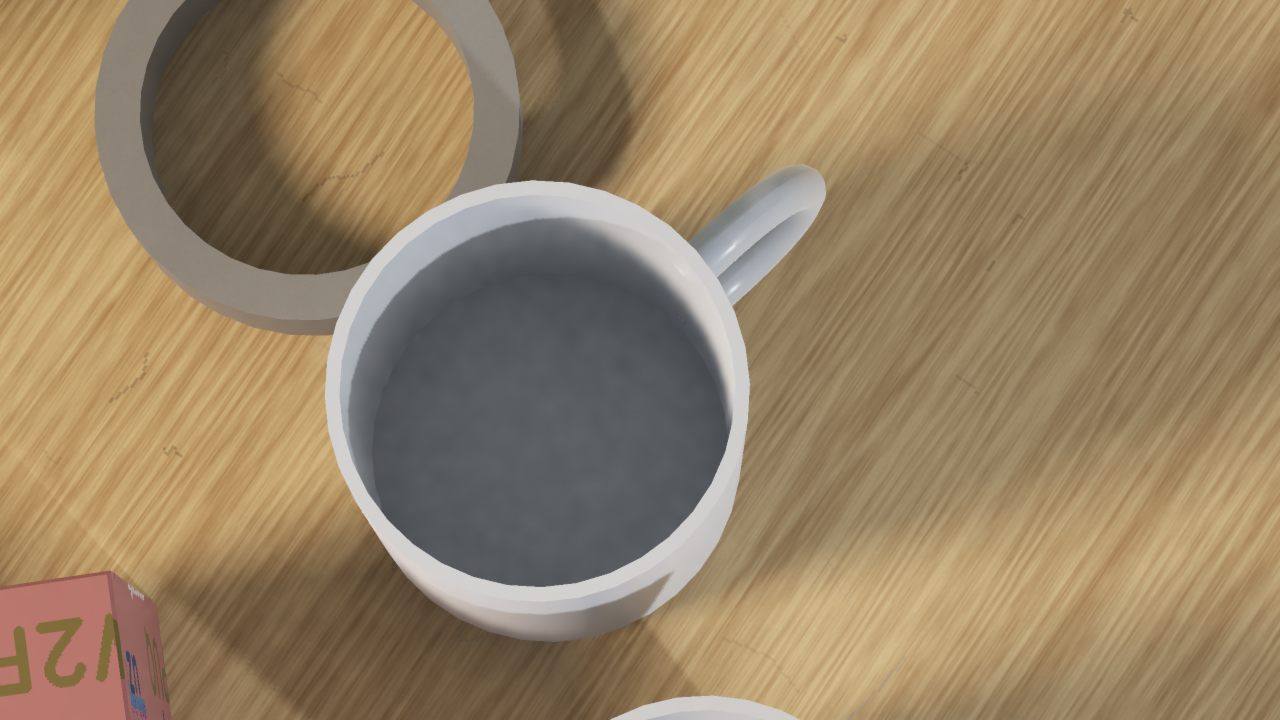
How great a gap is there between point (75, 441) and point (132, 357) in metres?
0.023

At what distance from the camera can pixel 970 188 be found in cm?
102.2

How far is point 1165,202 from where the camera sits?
1021 millimetres

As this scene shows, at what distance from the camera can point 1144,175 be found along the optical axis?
1022mm

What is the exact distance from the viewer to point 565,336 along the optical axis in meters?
1.013

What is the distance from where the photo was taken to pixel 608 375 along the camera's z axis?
3.320ft

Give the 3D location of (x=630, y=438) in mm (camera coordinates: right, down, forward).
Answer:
(-2, 18, 1010)

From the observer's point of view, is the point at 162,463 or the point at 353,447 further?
the point at 162,463

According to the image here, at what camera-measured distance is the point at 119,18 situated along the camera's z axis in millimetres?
1004

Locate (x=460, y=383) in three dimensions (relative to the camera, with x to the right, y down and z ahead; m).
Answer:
(-0.041, 0.005, 1.012)

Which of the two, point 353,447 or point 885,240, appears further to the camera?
point 885,240

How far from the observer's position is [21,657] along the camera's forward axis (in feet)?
3.024

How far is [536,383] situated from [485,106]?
0.213 feet

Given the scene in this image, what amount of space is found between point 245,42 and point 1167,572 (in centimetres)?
24.6

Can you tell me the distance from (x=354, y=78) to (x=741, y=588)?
0.489ft

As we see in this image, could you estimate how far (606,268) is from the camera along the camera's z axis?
3.263 ft
